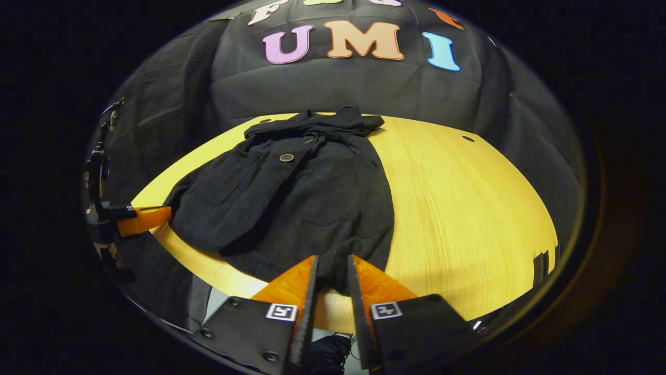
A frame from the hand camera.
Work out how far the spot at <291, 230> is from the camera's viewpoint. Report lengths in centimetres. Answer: 18.0 cm.
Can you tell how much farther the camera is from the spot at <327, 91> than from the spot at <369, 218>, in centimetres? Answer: 46.9 cm.
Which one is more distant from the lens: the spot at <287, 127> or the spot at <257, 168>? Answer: The spot at <287, 127>.
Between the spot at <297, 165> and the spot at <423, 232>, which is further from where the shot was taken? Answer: The spot at <297, 165>.
